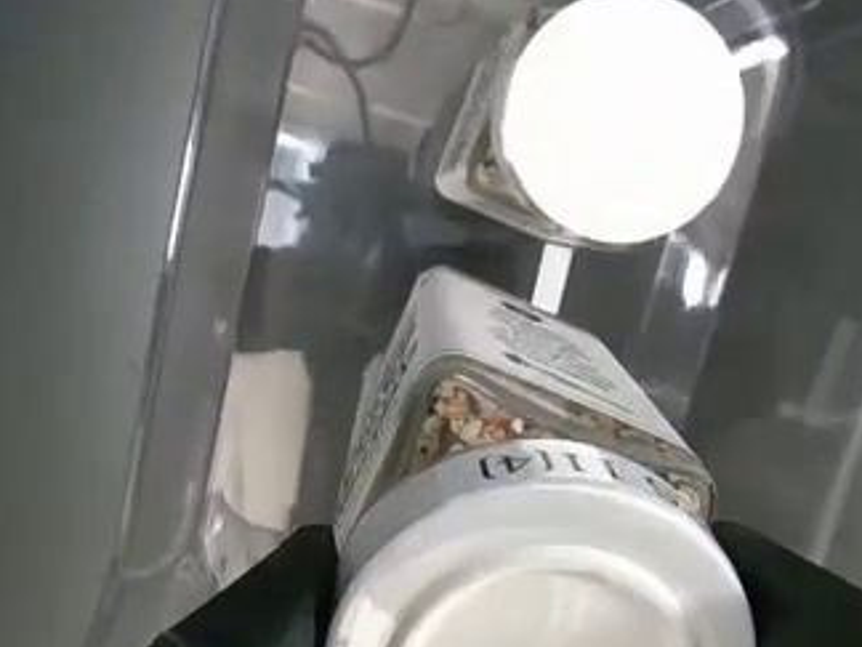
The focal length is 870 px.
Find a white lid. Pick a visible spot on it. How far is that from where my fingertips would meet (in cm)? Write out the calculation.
Where the fingertips would meet: at (547, 572), depth ≈ 10.9 cm
White lid: at (626, 97), depth ≈ 15.8 cm
Forward = object depth - fingertip depth = 15.8 - 10.9 = 4.9 cm
Right of the fingertips ≈ 1.9 cm
Down from the fingertips ≈ -7.8 cm
Distance = sqrt(forward^2 + right^2 + down^2) = sqrt(4.9^2 + 1.9^2 + (-7.8)^2) = 9.4 cm
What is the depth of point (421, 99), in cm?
25.9
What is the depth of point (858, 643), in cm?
7.3
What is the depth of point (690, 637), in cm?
9.3
